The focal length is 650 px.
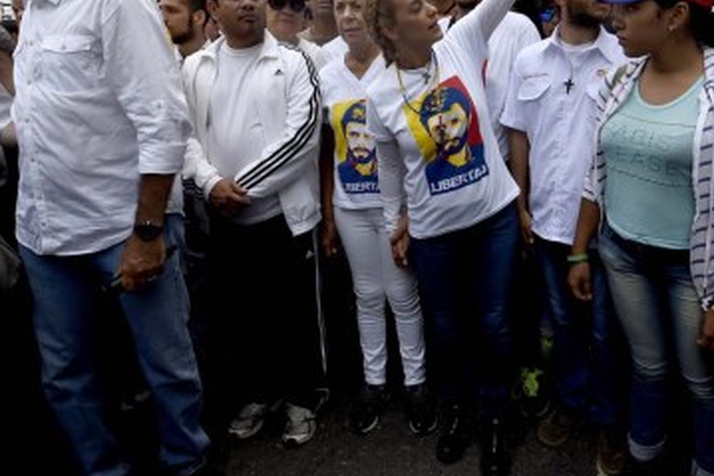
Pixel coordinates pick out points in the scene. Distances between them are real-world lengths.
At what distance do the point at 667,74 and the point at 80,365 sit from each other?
2.60 metres

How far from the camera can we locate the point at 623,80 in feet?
7.67

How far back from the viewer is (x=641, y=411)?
2.54m

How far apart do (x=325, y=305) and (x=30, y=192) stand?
168 centimetres

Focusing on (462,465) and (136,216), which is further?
(462,465)

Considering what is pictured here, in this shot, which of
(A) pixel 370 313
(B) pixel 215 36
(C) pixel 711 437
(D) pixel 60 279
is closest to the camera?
(C) pixel 711 437

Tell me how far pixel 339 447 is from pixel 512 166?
5.39ft

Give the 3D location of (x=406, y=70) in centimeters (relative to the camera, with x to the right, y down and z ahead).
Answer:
(22, -75, 282)

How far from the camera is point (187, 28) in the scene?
4.17 m

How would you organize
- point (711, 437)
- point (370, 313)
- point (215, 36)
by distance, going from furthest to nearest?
point (215, 36) → point (370, 313) → point (711, 437)

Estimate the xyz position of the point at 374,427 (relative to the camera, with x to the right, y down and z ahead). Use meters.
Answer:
(0.11, 0.96, 3.47)

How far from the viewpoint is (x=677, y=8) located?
2072 millimetres

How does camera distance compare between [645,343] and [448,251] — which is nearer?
[645,343]

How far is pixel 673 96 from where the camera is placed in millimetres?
2148

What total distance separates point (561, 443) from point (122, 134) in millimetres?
2397

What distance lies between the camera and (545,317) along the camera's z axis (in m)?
3.24

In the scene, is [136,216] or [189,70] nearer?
[136,216]

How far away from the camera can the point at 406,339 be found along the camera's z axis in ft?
11.1

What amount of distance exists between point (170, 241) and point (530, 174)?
5.50 ft

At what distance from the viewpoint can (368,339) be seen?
351 centimetres

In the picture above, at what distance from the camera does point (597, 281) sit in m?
2.72

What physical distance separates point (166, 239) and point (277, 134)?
82 cm

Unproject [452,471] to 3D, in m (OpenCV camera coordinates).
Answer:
(0.45, 1.06, 3.08)
